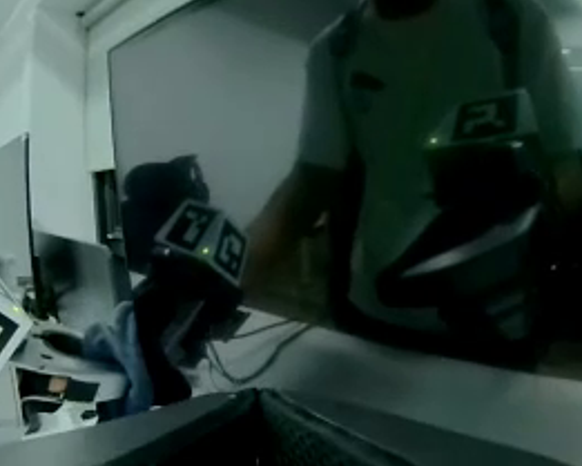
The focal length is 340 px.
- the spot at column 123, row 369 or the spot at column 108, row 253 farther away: spot at column 108, row 253
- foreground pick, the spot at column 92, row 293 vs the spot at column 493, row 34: spot at column 493, row 34
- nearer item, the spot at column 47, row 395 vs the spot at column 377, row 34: spot at column 377, row 34
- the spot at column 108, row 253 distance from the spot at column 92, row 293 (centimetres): 12.2
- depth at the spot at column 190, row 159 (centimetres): 18.6
